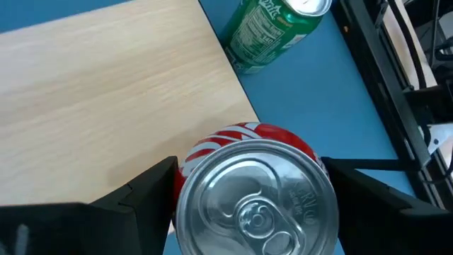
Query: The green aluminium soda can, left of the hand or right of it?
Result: The green aluminium soda can? right.
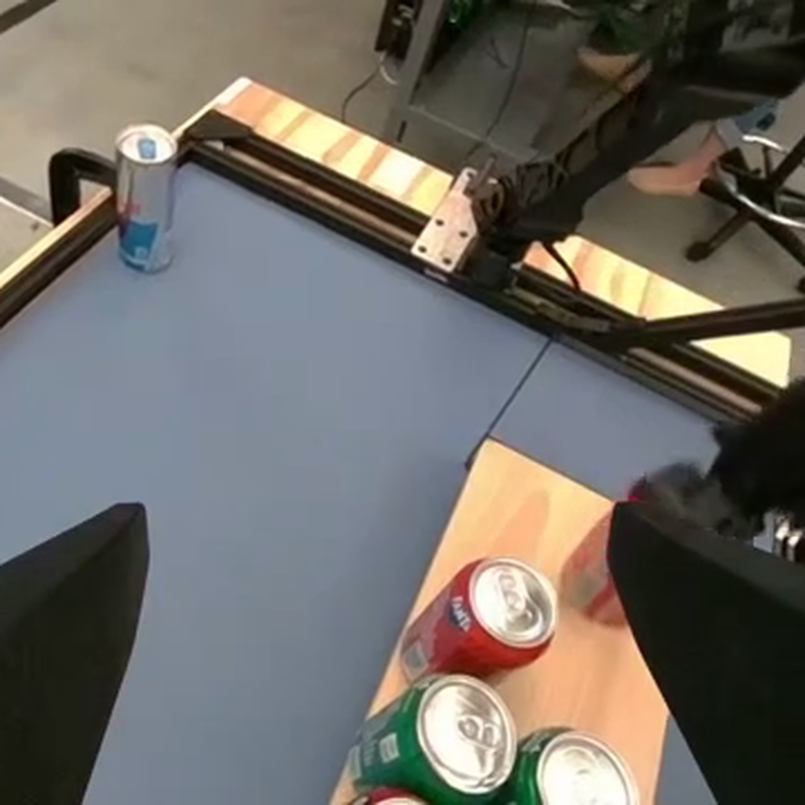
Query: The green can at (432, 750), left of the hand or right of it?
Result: The green can at (432, 750)? right.
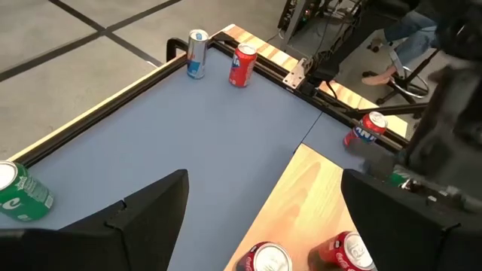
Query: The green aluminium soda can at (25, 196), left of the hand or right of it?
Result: The green aluminium soda can at (25, 196)? left.
